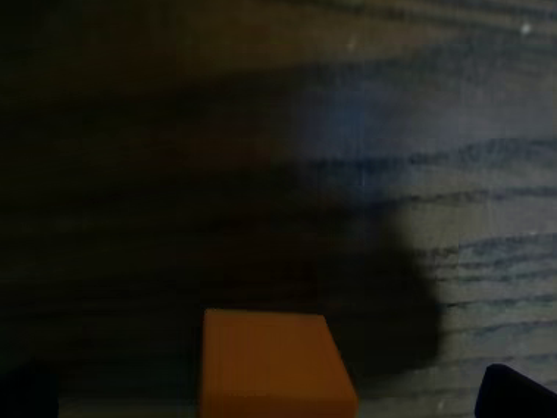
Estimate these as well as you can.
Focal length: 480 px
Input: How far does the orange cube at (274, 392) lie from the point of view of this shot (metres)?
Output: The picture puts the orange cube at (274, 392) at a depth of 0.077 m.
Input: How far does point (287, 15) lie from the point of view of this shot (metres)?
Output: The picture puts point (287, 15) at a depth of 0.083 m.
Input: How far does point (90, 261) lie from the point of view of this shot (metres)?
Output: The picture puts point (90, 261) at a depth of 0.092 m.
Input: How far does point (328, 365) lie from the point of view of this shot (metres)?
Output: The picture puts point (328, 365) at a depth of 0.086 m.
